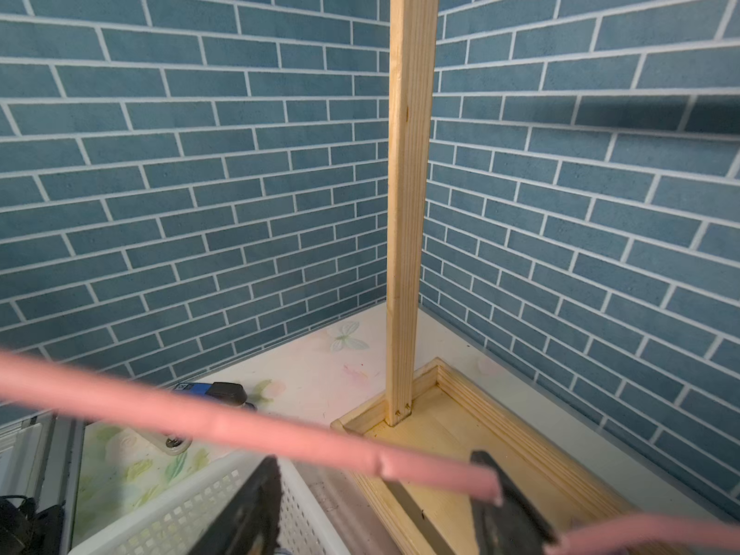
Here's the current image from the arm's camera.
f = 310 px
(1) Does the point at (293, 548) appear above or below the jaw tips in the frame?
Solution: Below
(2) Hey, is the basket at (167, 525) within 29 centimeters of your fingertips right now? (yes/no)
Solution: No
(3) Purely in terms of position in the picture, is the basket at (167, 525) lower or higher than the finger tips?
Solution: Lower
